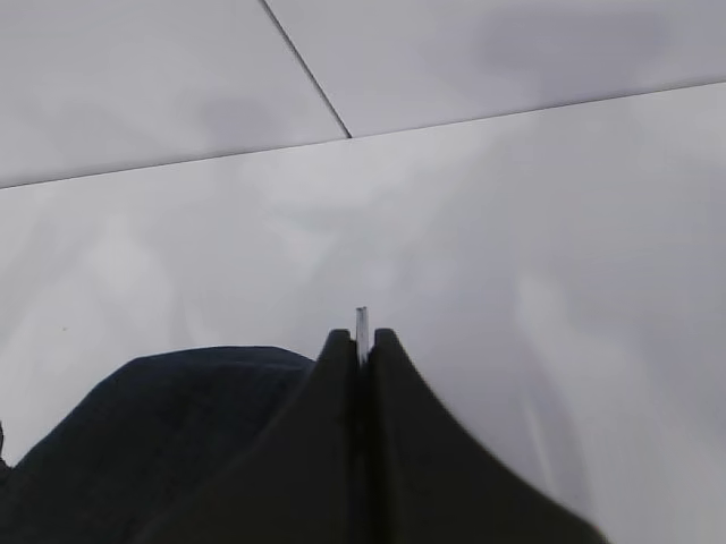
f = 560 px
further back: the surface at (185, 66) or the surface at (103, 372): The surface at (103, 372).
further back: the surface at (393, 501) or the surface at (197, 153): The surface at (197, 153).
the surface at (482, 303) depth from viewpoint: 32.1 cm.
